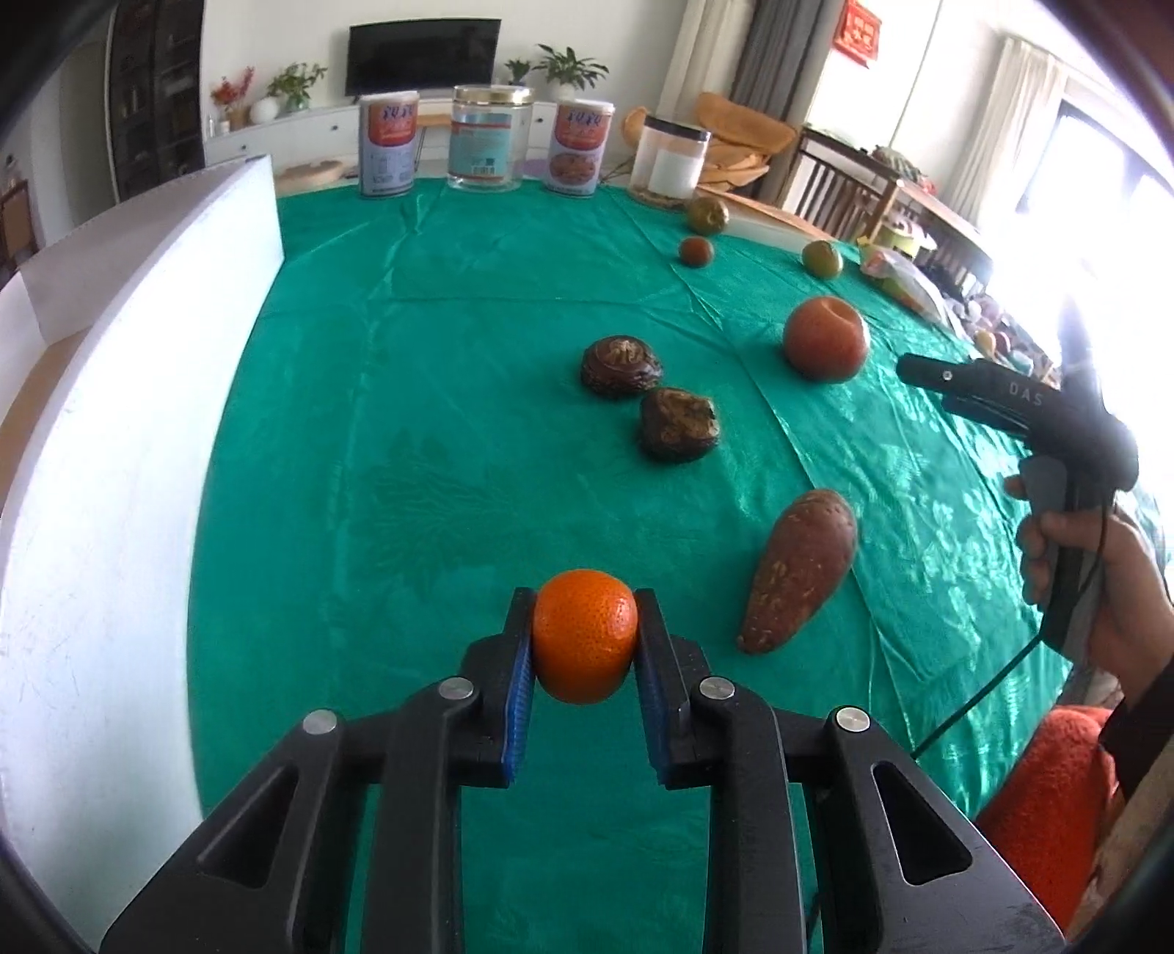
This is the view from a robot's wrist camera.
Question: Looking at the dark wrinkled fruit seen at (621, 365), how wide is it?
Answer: Looks like 4.4 centimetres.

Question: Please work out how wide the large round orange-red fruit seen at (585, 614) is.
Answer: I'd estimate 2.3 centimetres.

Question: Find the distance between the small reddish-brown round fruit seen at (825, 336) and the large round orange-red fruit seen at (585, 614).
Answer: About 27.0 centimetres, straight-line.

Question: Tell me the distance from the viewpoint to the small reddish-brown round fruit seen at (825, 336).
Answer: About 26.6 centimetres from the camera.

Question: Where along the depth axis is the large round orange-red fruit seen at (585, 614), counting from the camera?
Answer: Roughly 9.8 centimetres.

